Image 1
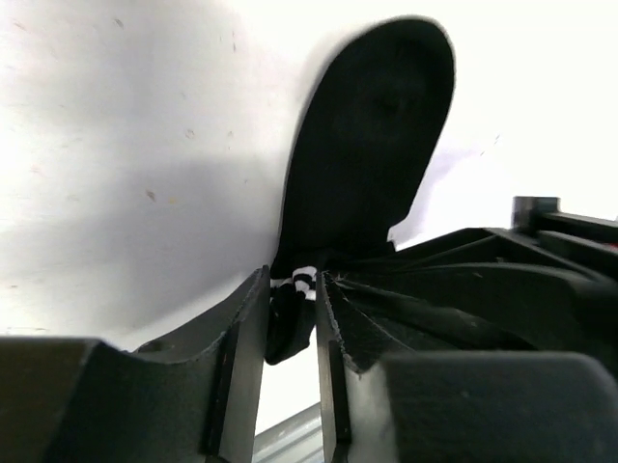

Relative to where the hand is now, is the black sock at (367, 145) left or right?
right
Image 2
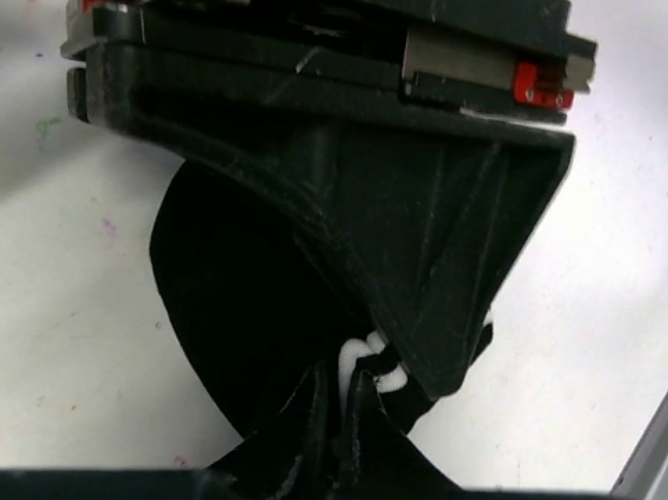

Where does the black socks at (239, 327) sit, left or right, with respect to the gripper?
left
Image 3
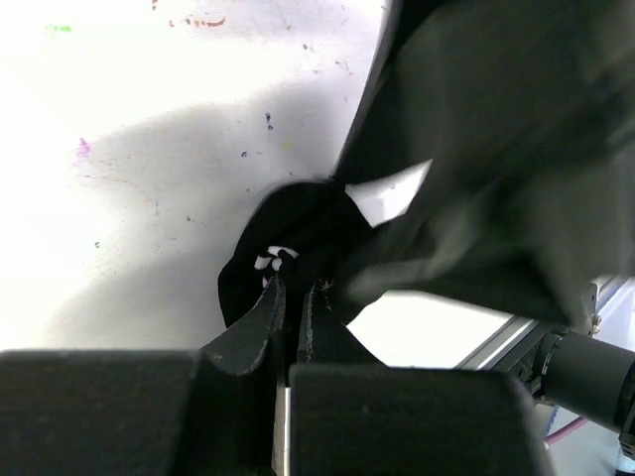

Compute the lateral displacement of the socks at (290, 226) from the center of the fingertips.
left 0.4 centimeters
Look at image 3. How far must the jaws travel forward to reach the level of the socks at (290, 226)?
1.8 centimeters
